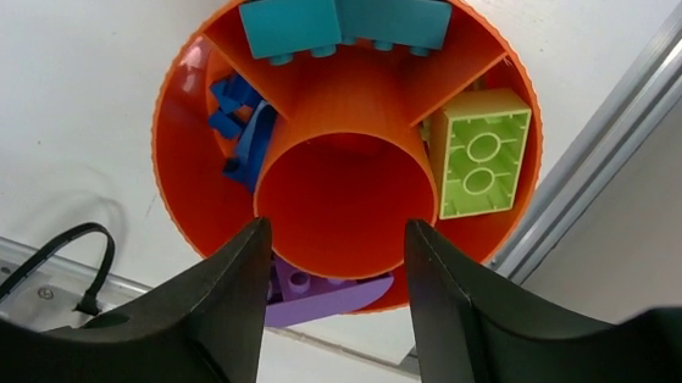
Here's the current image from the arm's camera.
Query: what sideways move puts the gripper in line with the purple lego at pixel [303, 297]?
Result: Left: 0.014 m
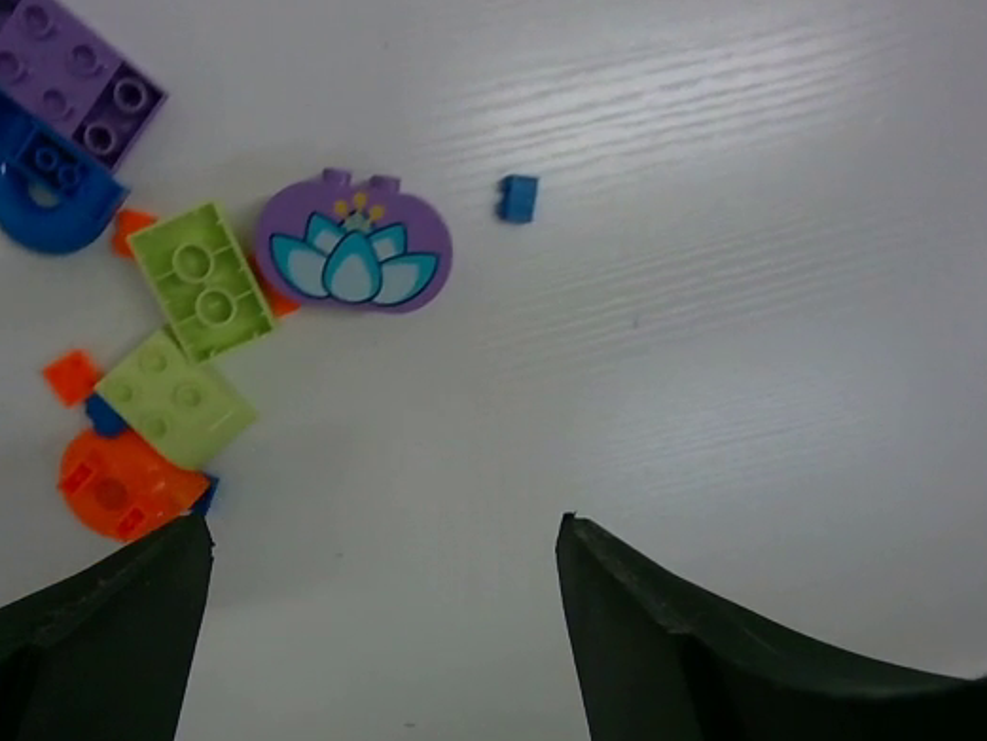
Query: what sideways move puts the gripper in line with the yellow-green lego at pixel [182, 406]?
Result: Left: 0.072 m
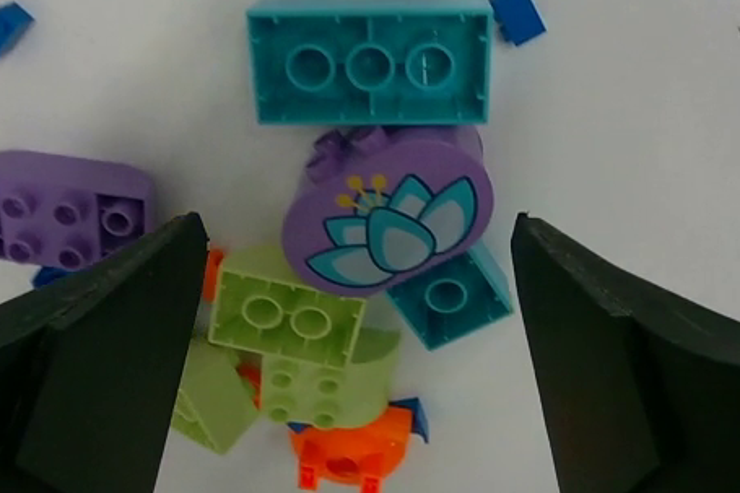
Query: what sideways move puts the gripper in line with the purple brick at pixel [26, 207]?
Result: Left: 0.101 m
